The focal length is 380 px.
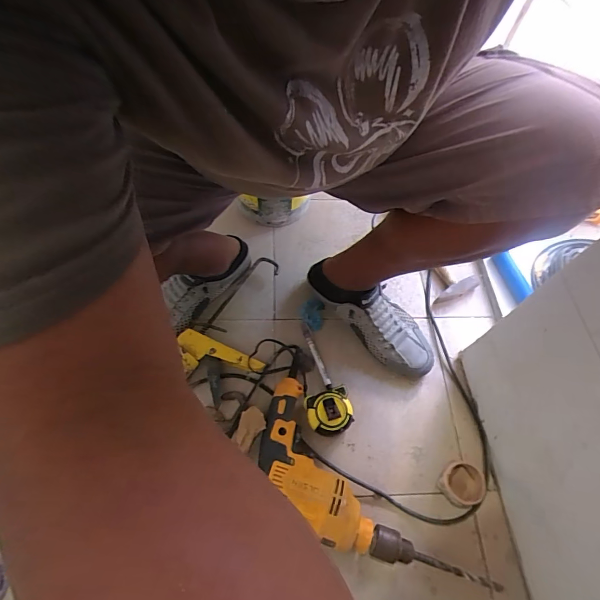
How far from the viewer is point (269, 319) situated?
0.701 m

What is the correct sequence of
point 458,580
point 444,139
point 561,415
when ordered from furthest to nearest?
1. point 458,580
2. point 561,415
3. point 444,139

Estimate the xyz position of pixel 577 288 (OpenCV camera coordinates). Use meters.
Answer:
(0.309, -0.013, 0.428)

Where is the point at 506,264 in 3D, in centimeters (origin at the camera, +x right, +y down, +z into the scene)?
(39.7, -6.9, 74.0)

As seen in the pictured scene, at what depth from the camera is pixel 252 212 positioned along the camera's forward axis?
2.592 feet

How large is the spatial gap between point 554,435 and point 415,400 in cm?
21.8

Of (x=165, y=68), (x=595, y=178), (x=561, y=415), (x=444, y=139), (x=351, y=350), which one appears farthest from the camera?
(x=351, y=350)

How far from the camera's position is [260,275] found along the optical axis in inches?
28.94

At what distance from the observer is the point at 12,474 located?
0.403ft

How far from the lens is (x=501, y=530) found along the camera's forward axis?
569 millimetres

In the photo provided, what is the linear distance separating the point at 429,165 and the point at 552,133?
11.4 centimetres

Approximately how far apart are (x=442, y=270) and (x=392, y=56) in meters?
0.564

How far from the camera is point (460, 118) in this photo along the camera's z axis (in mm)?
390

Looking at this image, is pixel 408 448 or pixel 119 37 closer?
pixel 119 37

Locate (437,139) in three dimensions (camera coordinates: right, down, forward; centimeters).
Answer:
(14.7, -17.2, 41.1)

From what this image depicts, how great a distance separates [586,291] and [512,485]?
30.8 centimetres

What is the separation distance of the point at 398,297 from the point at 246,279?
11.62 inches

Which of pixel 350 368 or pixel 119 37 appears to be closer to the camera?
pixel 119 37

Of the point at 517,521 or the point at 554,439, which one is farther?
the point at 517,521

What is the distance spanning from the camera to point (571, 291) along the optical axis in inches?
17.13

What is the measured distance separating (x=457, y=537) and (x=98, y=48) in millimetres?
675

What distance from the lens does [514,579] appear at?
53.4cm

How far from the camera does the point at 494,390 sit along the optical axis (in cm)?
59.7
